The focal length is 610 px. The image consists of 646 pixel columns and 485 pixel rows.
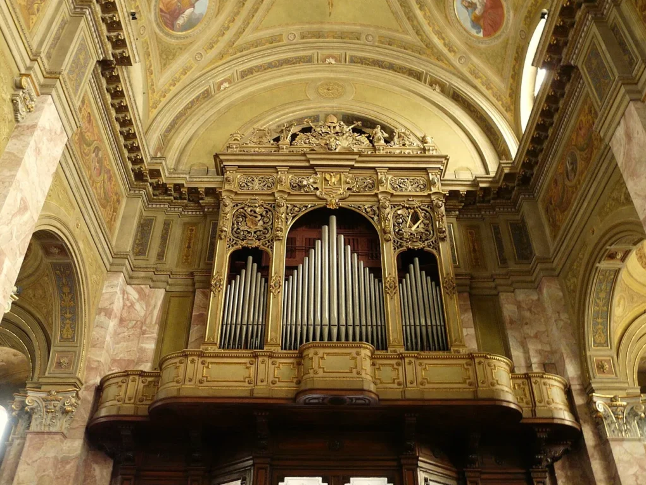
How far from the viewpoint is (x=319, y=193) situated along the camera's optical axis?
47.7 ft

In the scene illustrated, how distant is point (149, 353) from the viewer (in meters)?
13.1

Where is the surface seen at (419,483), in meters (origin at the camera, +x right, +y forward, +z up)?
(1.69, 10.67, -4.21)

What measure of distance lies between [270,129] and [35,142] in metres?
8.84

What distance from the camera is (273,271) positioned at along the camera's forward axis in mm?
13149

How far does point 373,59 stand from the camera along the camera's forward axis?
18783 millimetres

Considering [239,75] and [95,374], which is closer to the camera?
[95,374]

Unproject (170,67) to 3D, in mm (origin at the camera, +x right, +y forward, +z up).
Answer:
(-4291, 17210, 4924)

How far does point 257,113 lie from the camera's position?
1796 cm

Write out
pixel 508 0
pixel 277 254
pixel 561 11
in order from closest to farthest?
pixel 561 11, pixel 277 254, pixel 508 0

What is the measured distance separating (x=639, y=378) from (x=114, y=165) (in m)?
15.1

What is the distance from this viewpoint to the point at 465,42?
17389mm

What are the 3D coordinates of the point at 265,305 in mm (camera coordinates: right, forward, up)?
(-1205, 12836, -1331)

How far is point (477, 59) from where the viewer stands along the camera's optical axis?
17.3 m

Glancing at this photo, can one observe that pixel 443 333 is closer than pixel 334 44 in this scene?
Yes

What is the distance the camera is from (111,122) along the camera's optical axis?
13.4 metres

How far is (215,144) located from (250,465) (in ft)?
30.7

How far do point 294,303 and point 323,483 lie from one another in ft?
11.8

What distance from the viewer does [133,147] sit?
14.3 meters

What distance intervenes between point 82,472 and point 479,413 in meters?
7.29

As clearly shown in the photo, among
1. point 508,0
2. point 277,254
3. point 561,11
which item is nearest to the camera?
point 561,11

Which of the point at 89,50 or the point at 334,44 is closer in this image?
the point at 89,50

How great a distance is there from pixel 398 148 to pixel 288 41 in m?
5.78
